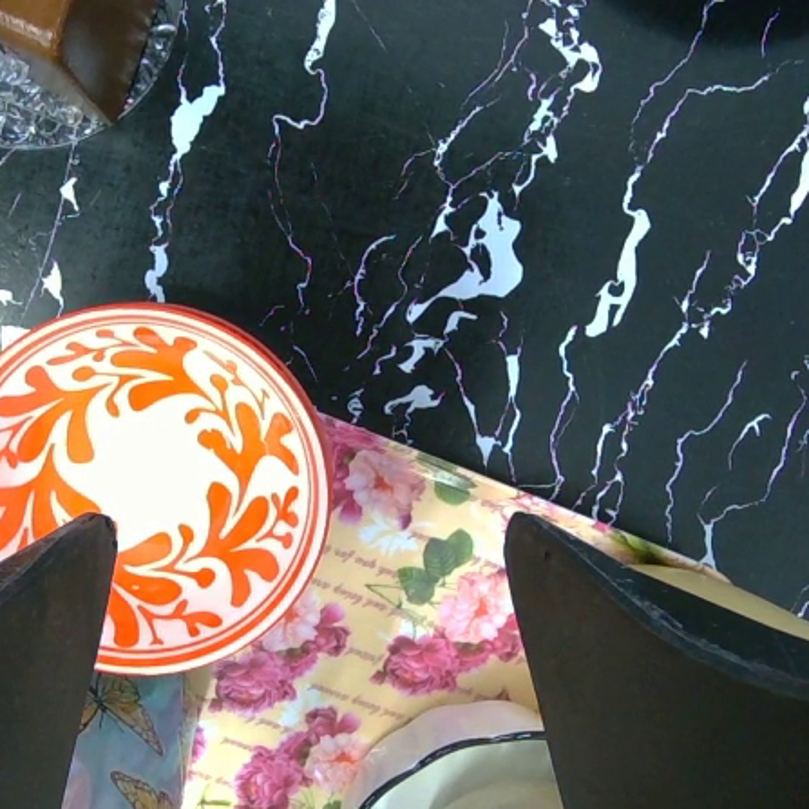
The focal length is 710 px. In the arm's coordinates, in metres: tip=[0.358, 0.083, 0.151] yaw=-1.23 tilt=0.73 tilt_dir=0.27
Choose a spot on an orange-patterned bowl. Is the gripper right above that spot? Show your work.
Orange-patterned bowl: pixel (145, 415)
Going straight down, the gripper lands at: (300, 471)
Offset right in the image ≈ -0.054 m
Offset up in the image ≈ 0.015 m
Image right, in the arm's axes = (cos(yaw), sin(yaw)) = (cos(-1.23), sin(-1.23)) = (0.334, -0.942)
Image up, in the arm's axes = (-sin(yaw), cos(yaw)) = (0.942, 0.334)
Move = offset right × image right + offset up × image up = -0.054 × (0.334, -0.942) + 0.015 × (0.942, 0.334) = (-0.004, 0.056) m
New position = tip + move = (0.358, 0.083) + (-0.004, 0.056) = (0.354, 0.139) m
Distance to move = √((-0.004)² + 0.056²) = 0.056 m
Lined up (within 0.02 m)? 0.056 ≥ 0.02, so no
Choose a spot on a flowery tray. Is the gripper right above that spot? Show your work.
Flowery tray: pixel (404, 628)
Going straight down, the gripper lands at: (300, 471)
Offset right in the image ≈ 0.045 m
Offset up in the image ≈ -0.081 m
Image right, in the arm's axes = (cos(yaw), sin(yaw)) = (cos(-1.23), sin(-1.23)) = (0.334, -0.942)
Image up, in the arm's axes = (-sin(yaw), cos(yaw)) = (0.942, 0.334)
Move = offset right × image right + offset up × image up = 0.045 × (0.334, -0.942) + (-0.081) × (0.942, 0.334) = (-0.061, -0.069) m
New position = tip + move = (0.358, 0.083) + (-0.061, -0.069) = (0.297, 0.014) m
Distance to move = √((-0.061)² + (-0.069)²) = 0.092 m
Lined up (within 0.02 m)? 0.092 ≥ 0.02, so no
